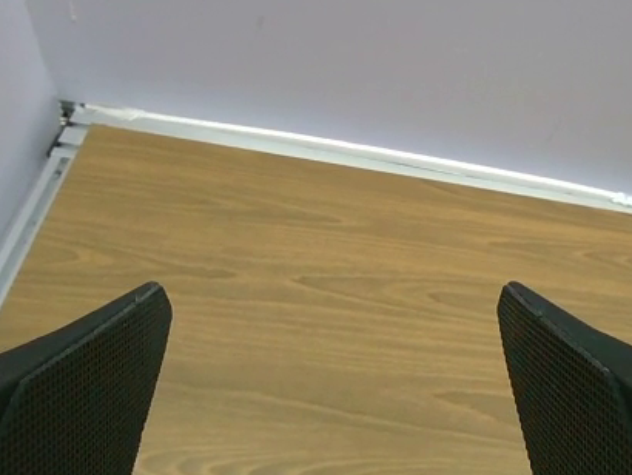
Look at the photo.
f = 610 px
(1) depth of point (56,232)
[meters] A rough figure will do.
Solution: I'd say 0.55 m.
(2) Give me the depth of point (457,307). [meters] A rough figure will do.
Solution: Around 0.54 m.
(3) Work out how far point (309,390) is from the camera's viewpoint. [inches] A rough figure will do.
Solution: That's 19 in.
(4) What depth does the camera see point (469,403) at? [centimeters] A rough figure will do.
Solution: About 49 cm from the camera.
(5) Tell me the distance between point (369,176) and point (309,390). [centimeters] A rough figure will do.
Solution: I'd say 24 cm.
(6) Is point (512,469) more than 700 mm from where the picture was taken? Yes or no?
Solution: no
